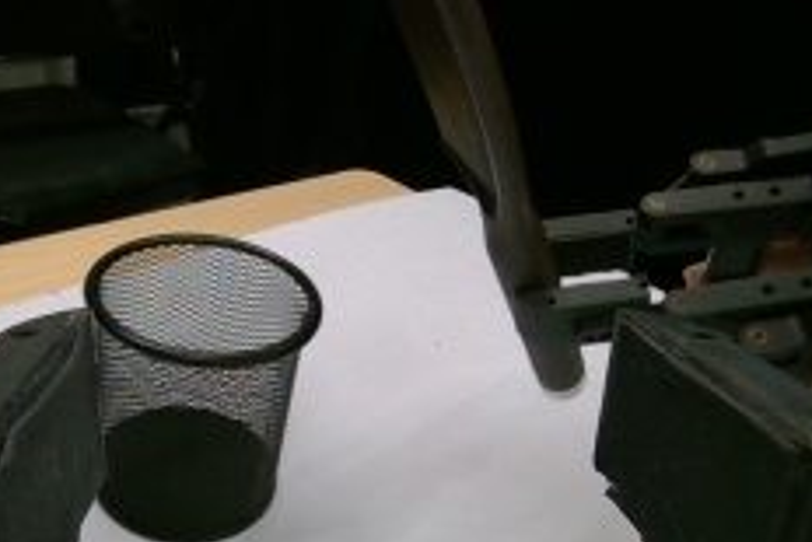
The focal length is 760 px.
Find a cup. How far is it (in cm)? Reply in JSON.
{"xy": [204, 305], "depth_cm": 33.7}
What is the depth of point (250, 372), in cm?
26.7
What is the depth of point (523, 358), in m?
0.474
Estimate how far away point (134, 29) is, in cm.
106.1
